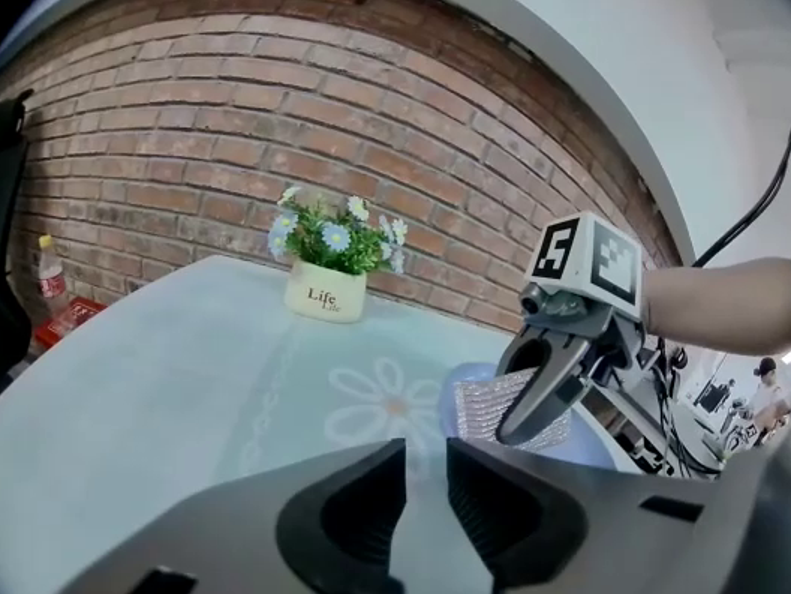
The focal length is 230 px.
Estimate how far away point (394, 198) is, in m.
0.423
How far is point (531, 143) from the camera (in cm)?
41.3
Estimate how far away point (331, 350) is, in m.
0.271
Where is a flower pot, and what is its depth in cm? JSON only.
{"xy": [322, 294], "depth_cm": 30.1}
